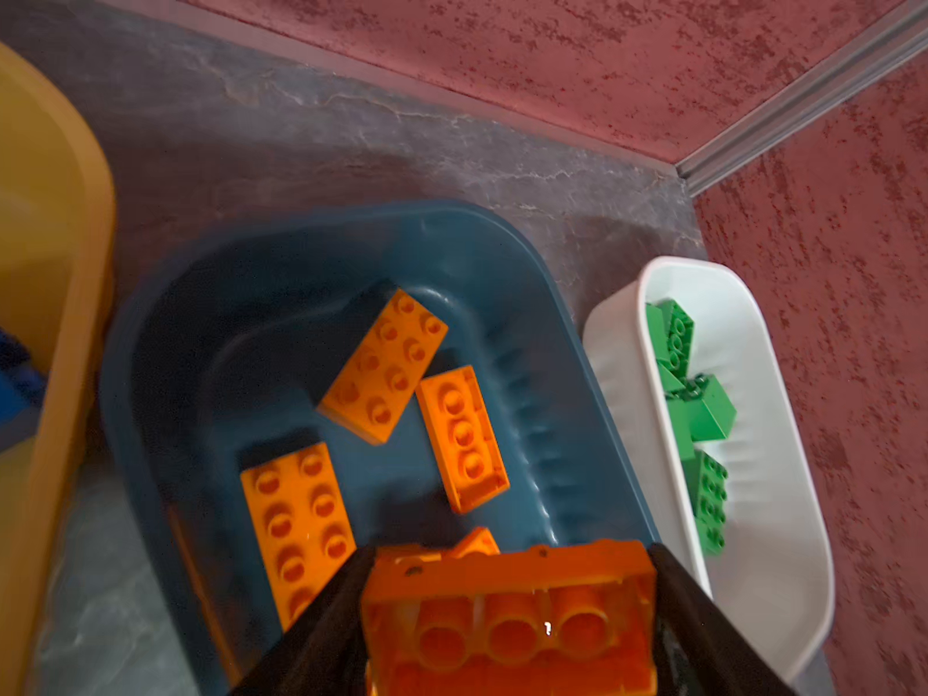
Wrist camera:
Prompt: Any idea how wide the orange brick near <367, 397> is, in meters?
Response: approx. 0.031 meters

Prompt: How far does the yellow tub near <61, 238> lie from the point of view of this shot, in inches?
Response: approx. 5.5 inches

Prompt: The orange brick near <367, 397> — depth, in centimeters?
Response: approx. 17.4 centimeters

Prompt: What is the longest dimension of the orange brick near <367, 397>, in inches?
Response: approx. 2.5 inches

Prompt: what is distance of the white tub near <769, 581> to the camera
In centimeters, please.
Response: approx. 29.9 centimeters

